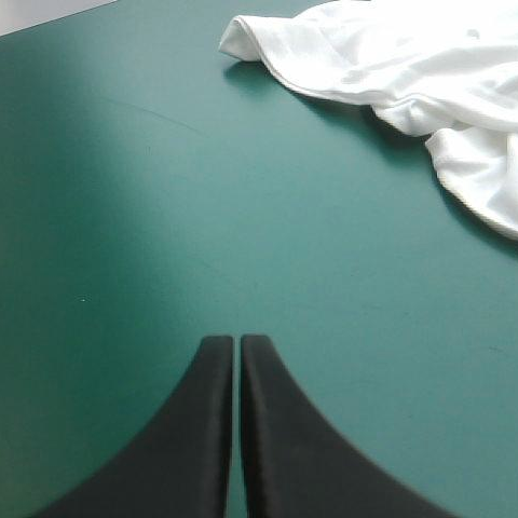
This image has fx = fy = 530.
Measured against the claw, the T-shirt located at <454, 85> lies right.
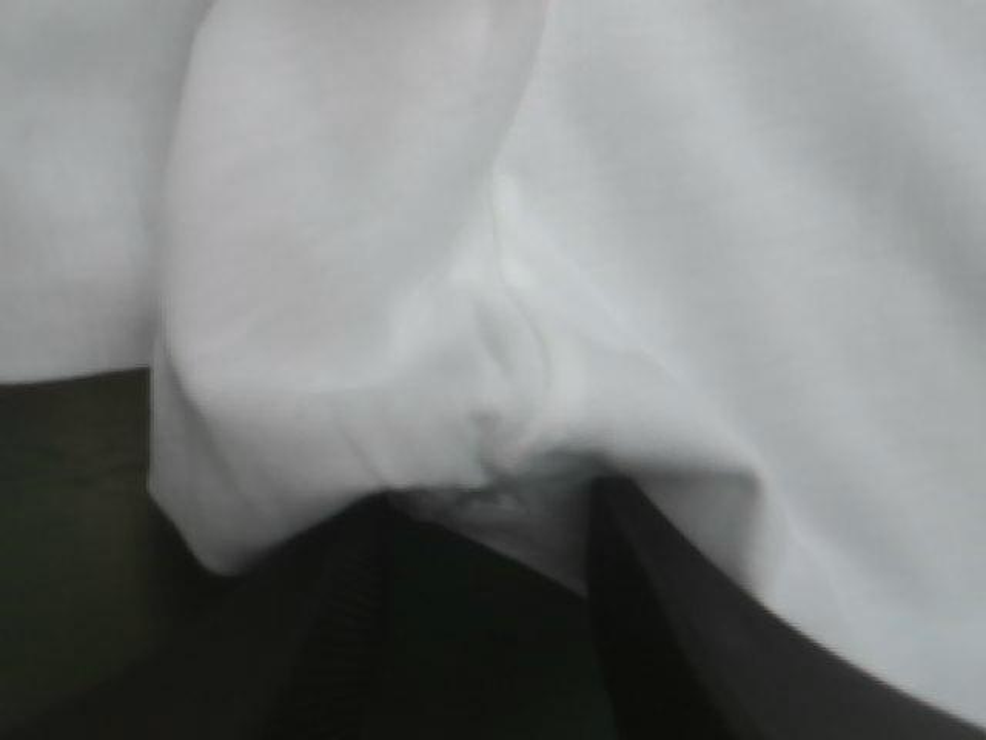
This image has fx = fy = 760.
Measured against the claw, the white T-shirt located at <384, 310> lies left.
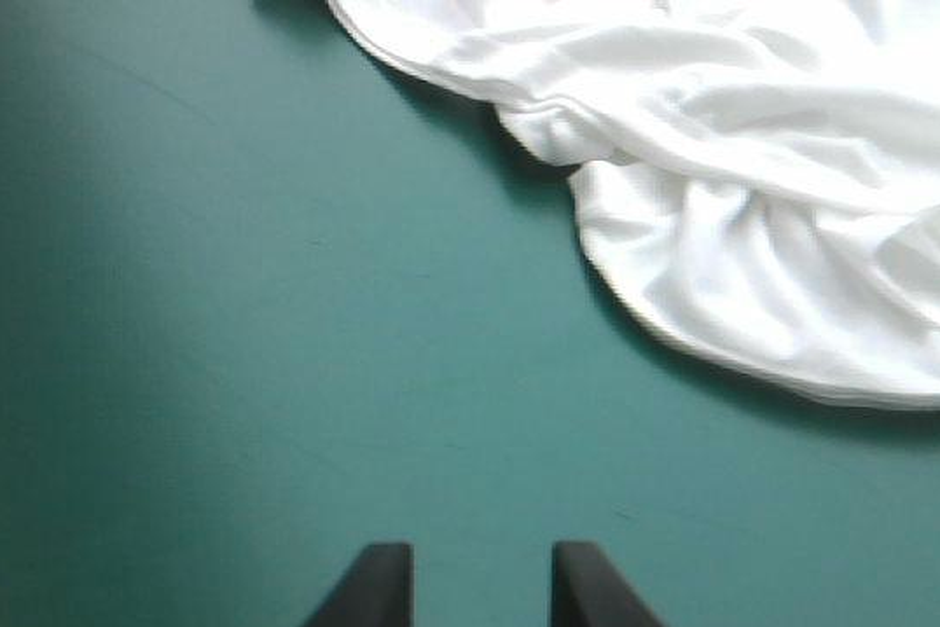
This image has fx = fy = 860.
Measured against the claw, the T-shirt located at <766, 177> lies right.
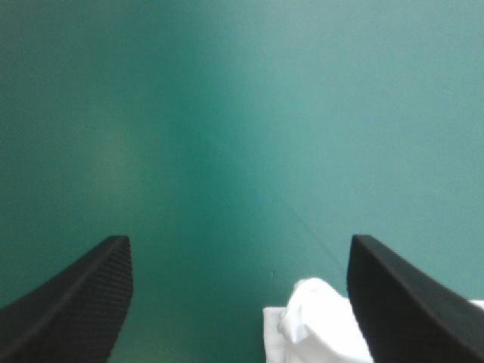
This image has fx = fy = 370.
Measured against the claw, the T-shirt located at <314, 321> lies right.
